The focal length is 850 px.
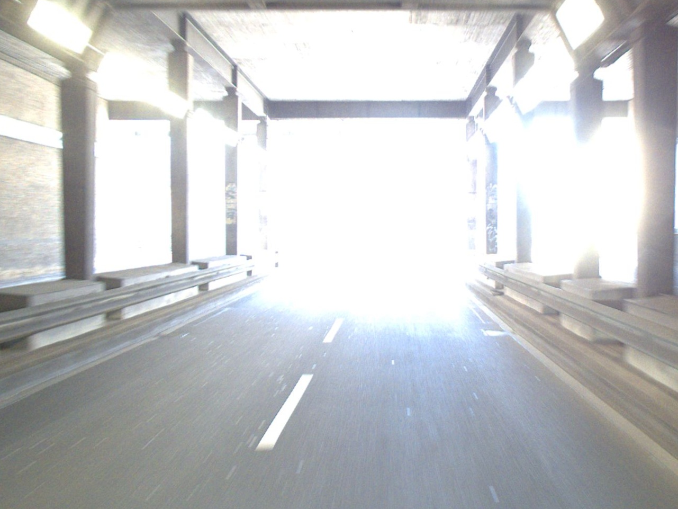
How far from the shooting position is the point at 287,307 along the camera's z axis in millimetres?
18319

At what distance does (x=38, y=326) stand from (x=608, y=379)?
257 inches

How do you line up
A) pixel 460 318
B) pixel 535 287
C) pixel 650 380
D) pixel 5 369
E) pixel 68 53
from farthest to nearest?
pixel 460 318, pixel 535 287, pixel 68 53, pixel 5 369, pixel 650 380

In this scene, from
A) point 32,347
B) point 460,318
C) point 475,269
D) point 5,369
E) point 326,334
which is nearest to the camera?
point 5,369

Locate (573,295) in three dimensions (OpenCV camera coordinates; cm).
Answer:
(311, 53, 1115)

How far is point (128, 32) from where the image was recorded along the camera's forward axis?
21.6m

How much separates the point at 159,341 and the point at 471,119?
20773mm

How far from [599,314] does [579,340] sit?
692mm

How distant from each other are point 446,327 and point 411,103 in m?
19.5

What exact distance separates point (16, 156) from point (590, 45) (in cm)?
1840

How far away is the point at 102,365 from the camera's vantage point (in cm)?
1086

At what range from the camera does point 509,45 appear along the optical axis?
20.2m

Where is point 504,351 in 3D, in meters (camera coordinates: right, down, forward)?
(2.21, 1.24, 11.30)

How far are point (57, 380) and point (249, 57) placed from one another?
636 inches

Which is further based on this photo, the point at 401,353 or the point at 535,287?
the point at 535,287

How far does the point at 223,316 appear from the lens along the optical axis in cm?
1706

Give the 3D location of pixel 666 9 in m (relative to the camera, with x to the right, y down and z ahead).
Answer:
(3.63, -2.59, 9.17)

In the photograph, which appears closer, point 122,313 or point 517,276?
point 122,313

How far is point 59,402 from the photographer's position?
848cm

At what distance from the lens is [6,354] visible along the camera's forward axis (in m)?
9.95

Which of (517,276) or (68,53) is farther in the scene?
(517,276)

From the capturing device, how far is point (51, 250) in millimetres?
27429

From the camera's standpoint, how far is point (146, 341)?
13.2 meters
